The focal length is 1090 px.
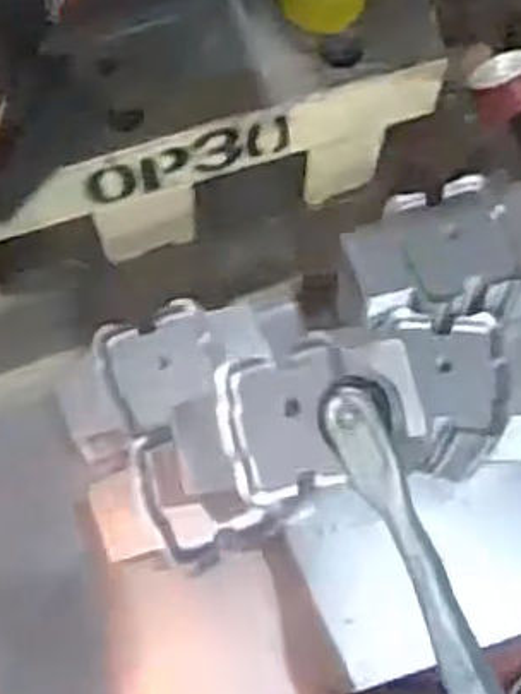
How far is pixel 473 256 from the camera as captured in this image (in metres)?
0.515

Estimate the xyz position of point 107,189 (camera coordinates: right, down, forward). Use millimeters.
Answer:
(-71, -73, 498)

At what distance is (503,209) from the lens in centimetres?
52.1

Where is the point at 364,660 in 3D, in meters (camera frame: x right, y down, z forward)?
(0.050, 0.152, 0.540)

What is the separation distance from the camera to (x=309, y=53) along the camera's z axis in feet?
1.631

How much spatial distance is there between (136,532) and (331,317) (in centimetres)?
17.2

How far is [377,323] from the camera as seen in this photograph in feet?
1.669

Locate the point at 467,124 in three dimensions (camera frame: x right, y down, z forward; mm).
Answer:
(113, -123, 597)

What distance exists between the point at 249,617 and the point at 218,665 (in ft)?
0.090

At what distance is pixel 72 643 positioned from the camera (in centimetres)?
54.1

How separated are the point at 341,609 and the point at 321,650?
2.2 centimetres

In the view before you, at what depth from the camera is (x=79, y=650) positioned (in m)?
0.541

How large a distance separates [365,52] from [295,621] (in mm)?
279

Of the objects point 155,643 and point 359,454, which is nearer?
point 359,454

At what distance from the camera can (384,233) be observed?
0.510 metres

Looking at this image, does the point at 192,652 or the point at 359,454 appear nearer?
the point at 359,454

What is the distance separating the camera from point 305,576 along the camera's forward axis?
0.557 meters

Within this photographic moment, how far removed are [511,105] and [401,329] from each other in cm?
15.9

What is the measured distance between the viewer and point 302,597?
55.5 centimetres

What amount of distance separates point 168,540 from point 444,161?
0.880 feet
